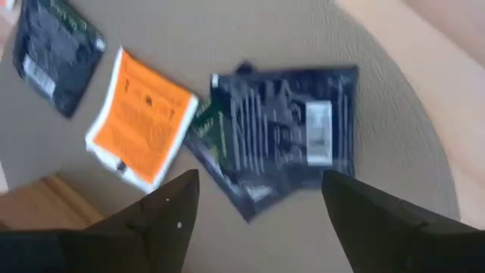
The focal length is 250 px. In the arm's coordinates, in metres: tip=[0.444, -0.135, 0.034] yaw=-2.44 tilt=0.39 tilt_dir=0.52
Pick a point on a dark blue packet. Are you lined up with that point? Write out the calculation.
Dark blue packet: at (284, 130)
Spot straight below the gripper: (278, 158)
Error right in the picture ~ 0.002 m
Error up in the picture ~ 0.016 m
Picture right, in the arm's axes = (cos(yaw), sin(yaw)) = (cos(-2.44), sin(-2.44)) = (-0.764, -0.645)
Picture up, in the arm's axes = (-sin(yaw), cos(yaw)) = (0.645, -0.764)
Move = error right * picture right + error up * picture up = 0.002 * (-0.764, -0.645) + 0.016 * (0.645, -0.764) = (0.009, -0.014) m
Target = tip + move = (0.444, -0.135) + (0.009, -0.014) = (0.453, -0.149) m
Length of the move = sqrt(0.009**2 + (-0.014)**2) = 0.017 m
Lined up (within 0.02 m)? 0.017 < 0.02, so yes
